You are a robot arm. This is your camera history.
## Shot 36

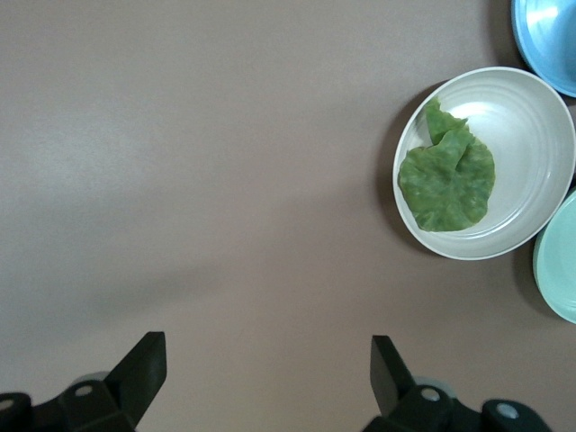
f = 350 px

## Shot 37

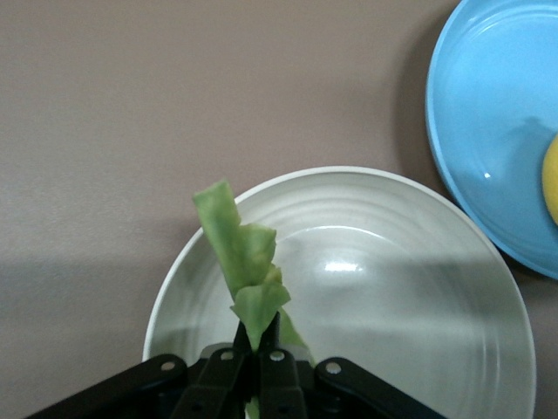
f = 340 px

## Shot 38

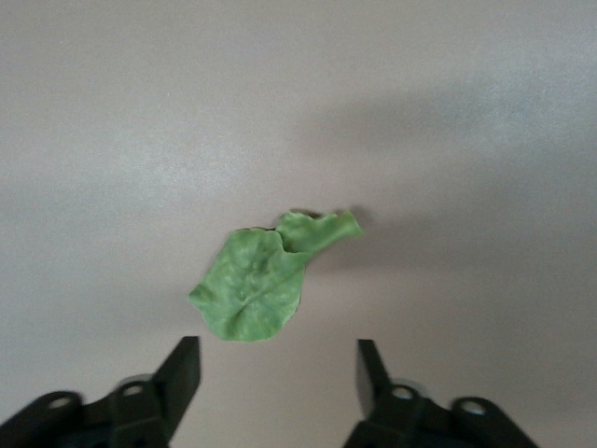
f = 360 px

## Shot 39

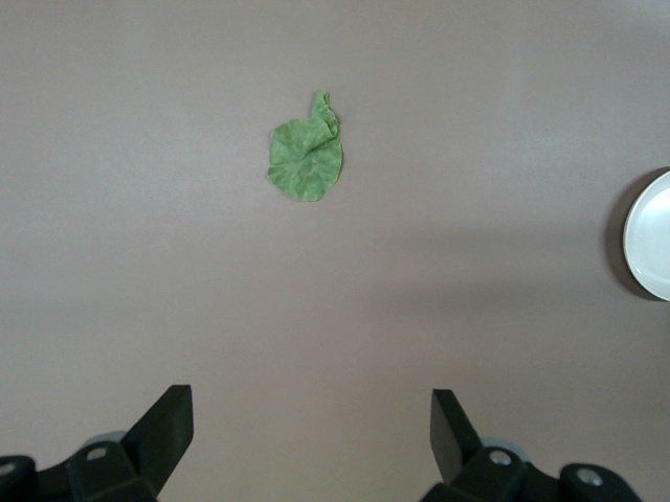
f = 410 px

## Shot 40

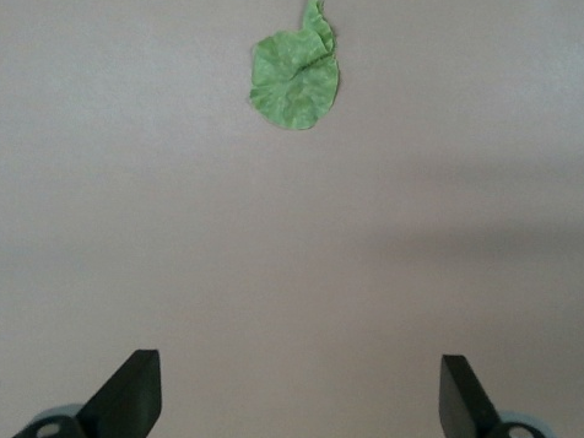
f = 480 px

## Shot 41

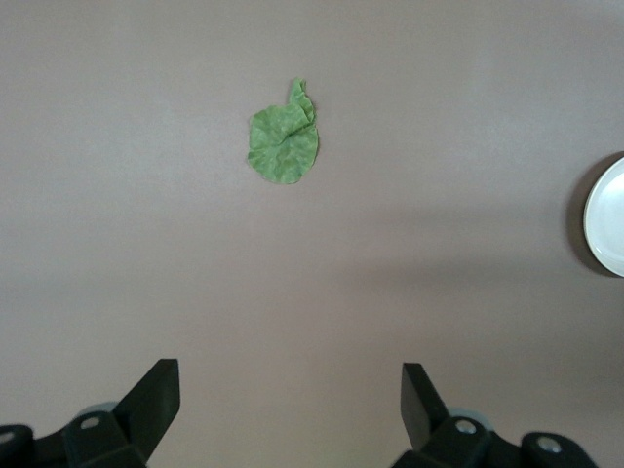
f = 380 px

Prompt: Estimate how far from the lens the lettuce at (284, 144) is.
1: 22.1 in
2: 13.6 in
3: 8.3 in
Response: 1: 22.1 in

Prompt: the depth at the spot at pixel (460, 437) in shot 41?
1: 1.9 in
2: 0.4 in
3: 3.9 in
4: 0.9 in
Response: 3: 3.9 in

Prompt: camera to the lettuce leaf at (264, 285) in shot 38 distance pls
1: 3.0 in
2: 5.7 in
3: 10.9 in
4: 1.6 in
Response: 3: 10.9 in

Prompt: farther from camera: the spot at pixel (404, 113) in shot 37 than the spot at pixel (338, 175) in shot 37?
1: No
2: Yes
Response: 2: Yes

